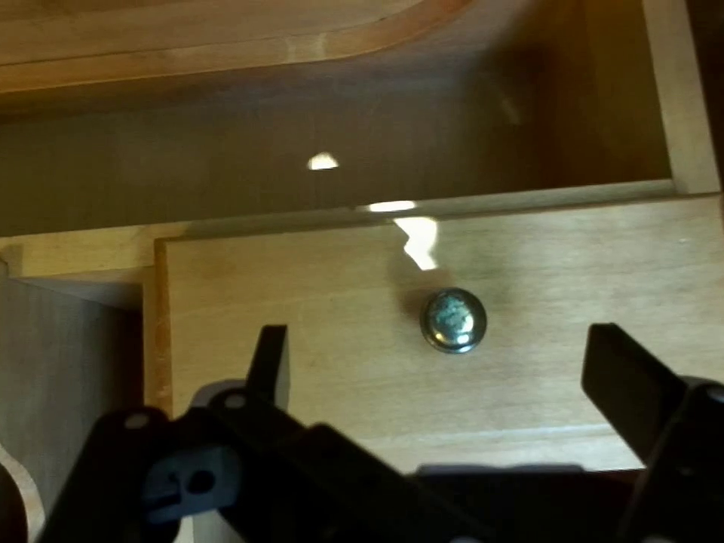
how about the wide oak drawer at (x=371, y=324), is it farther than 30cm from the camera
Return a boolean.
False
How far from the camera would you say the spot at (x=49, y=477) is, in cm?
Approx. 23.2cm.
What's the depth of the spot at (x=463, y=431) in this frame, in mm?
Approx. 192mm.
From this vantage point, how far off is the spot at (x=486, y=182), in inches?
Approx. 14.6in.
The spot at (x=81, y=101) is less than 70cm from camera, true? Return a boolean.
True
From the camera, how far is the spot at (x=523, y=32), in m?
Approx. 0.346m.
